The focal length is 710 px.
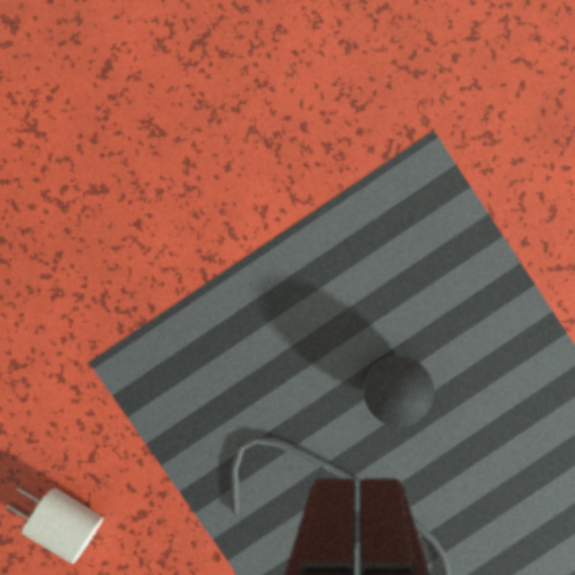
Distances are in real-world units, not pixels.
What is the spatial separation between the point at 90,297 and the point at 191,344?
0.234 ft

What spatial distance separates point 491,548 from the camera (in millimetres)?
466

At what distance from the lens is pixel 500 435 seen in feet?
1.509

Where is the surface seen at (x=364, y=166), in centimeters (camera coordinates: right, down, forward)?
(4.9, -7.8, 45.3)

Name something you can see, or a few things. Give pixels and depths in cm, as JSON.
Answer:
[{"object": "plug", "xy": [57, 523], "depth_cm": 45.6}, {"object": "ball", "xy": [398, 391], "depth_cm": 41.8}]

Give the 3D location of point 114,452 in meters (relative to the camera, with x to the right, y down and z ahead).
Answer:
(-0.111, 0.107, 0.476)

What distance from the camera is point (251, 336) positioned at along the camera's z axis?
1.526 ft

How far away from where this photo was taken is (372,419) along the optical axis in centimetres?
46.4

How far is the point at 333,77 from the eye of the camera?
45.0cm

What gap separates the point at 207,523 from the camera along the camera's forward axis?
47.6 centimetres

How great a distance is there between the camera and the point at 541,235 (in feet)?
1.474

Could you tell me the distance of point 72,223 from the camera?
46.7 cm
